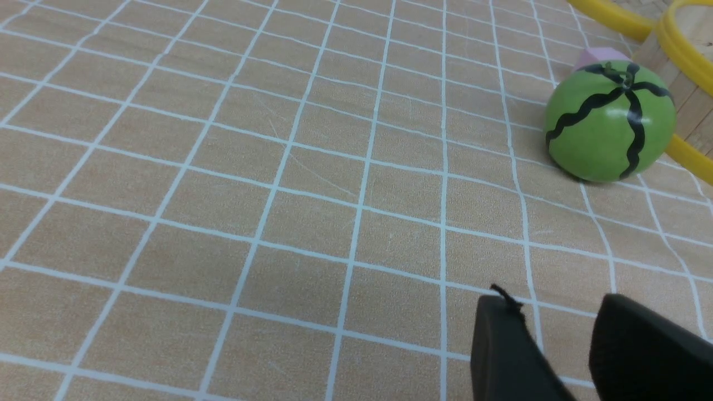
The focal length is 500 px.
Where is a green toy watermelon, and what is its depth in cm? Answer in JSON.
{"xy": [610, 120], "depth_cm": 29.0}
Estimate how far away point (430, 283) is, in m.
0.25
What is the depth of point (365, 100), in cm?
34.6
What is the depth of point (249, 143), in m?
0.29
